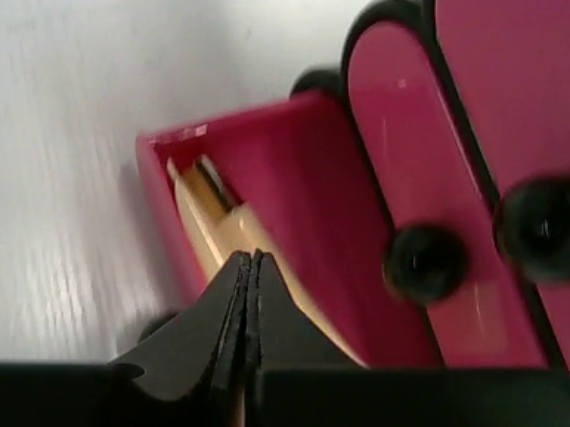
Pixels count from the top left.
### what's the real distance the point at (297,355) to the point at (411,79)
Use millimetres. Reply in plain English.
Straight line: 148mm.

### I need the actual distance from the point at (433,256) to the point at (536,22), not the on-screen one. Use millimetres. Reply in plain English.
About 81mm, straight-line.

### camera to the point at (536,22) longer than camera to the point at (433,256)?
No.

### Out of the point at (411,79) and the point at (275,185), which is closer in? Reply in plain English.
Going with the point at (411,79).

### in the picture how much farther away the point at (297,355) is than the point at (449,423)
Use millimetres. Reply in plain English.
51mm.

